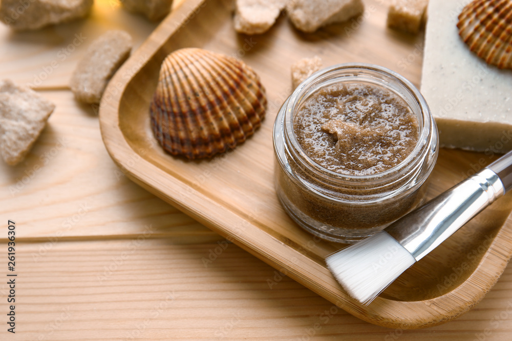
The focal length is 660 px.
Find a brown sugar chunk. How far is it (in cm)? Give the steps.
Pixel: (100, 65)
Edge pixels: (77, 99), (123, 31)
Span in pixels = √((123 - 77)² + (99 - 31)²) = 82 px
True span ≈ 3.6 cm
Depth = focal length × true span / span in pixels = 660 × 3.6 / 82 = 29.0 cm
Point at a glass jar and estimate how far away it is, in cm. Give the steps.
Pixel: (350, 192)
Edge pixels: (313, 233), (401, 75)
Span in pixels = √((401 - 313)² + (233 - 75)²) = 181 px
True span ≈ 6.3 cm
Depth = focal length × true span / span in pixels = 660 × 6.3 / 181 = 23.0 cm
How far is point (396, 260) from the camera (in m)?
0.22
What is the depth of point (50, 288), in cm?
25.5
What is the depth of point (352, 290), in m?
0.22
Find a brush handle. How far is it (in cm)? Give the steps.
Pixel: (451, 209)
Edge pixels: (401, 244), (511, 167)
Span in pixels = √((511 - 401)² + (244 - 167)²) = 134 px
True span ≈ 4.7 cm
Depth = focal length × true span / span in pixels = 660 × 4.7 / 134 = 23.1 cm
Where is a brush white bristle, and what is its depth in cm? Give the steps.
Pixel: (369, 266)
Edge pixels: (337, 279), (408, 251)
Span in pixels = √((408 - 337)² + (279 - 251)²) = 76 px
True span ≈ 2.6 cm
Depth = focal length × true span / span in pixels = 660 × 2.6 / 76 = 22.6 cm
